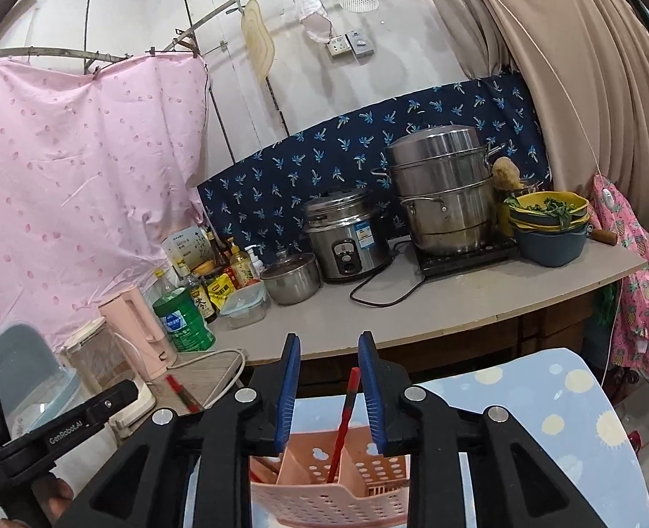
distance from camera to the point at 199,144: 1111 mm.
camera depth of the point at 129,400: 158 mm.
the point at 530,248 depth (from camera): 551 mm.
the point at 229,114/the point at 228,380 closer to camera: The point at 228,380.
